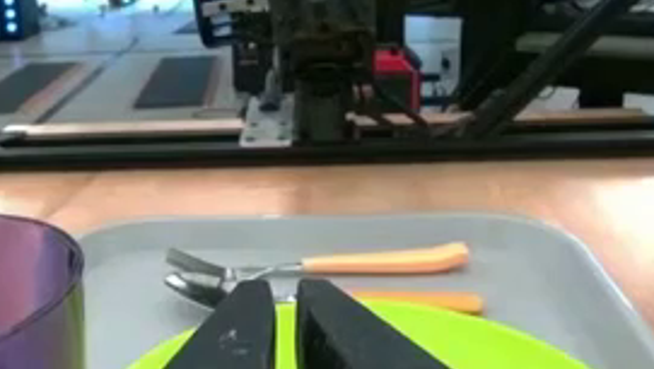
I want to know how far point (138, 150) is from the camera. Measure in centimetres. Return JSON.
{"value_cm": 77.1}
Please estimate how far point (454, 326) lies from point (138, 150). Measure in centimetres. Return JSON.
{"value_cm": 43.9}
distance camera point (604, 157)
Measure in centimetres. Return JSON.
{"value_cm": 78.2}
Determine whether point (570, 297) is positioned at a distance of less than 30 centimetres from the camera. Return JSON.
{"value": false}
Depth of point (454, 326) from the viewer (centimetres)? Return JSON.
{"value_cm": 43.4}
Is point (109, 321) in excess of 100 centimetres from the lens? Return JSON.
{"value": false}
